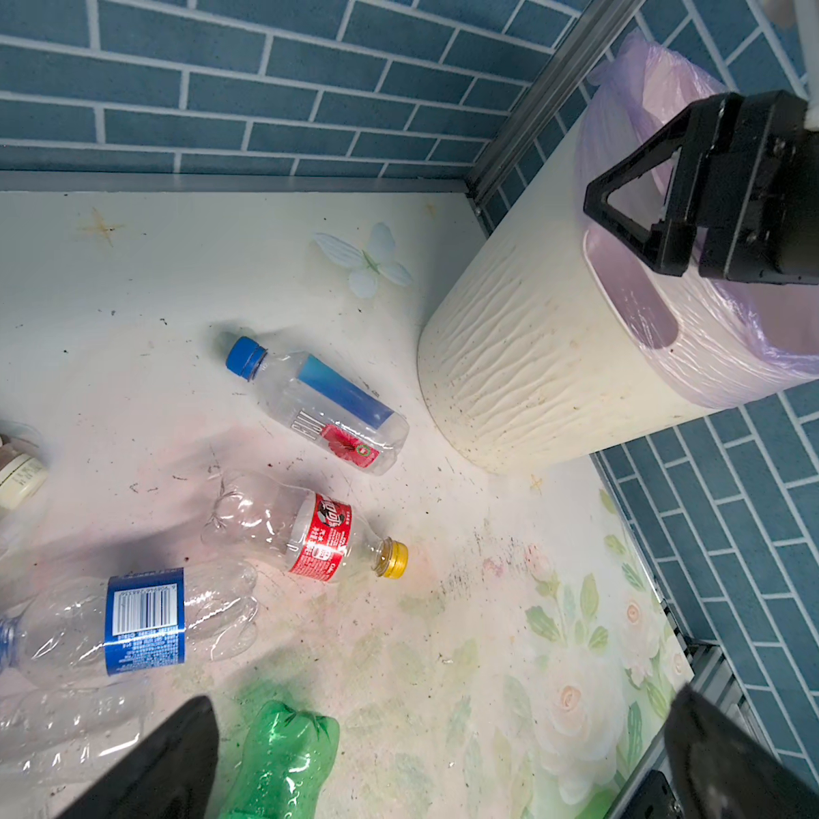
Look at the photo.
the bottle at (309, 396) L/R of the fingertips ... Left
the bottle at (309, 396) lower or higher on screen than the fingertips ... Higher
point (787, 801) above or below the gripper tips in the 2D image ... Below
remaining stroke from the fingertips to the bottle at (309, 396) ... 30.7 cm
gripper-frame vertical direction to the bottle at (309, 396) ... Down
